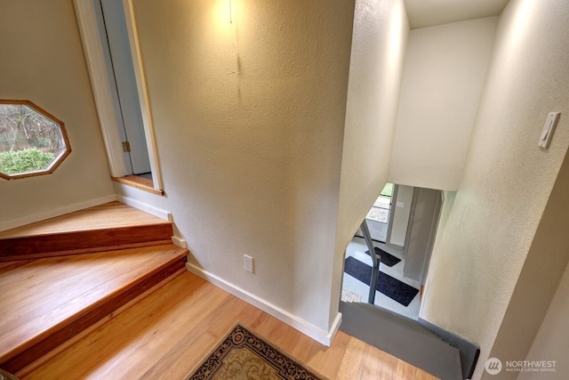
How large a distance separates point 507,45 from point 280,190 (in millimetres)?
1862

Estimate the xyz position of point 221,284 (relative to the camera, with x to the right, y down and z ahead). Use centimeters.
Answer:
(-49, 74, 176)

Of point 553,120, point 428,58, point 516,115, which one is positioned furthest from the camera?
point 428,58

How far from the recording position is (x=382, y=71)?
4.86ft

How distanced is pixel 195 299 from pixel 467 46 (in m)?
3.15

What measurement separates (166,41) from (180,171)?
83cm

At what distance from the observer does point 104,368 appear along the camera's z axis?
1.22 meters

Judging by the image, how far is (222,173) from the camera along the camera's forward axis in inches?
56.4

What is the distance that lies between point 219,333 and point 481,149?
7.50 feet

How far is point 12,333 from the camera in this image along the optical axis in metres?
1.21

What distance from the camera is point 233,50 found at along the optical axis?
1.17 meters

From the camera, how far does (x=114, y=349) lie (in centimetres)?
132

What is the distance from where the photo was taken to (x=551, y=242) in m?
0.84

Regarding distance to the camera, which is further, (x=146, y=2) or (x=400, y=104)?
(x=400, y=104)

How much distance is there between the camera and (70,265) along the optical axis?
1.74 meters

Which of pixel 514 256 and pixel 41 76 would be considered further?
pixel 41 76

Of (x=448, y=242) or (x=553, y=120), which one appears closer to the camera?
(x=553, y=120)

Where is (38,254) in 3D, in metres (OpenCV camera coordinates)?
(-1.98, 0.52, 1.81)

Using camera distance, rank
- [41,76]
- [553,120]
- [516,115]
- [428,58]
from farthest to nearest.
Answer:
1. [428,58]
2. [41,76]
3. [516,115]
4. [553,120]

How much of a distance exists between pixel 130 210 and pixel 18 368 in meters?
1.29

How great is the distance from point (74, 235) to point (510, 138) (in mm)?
3079

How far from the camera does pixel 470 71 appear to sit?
2059 mm

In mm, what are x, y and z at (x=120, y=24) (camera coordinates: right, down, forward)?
(-1565, -1578, 2146)
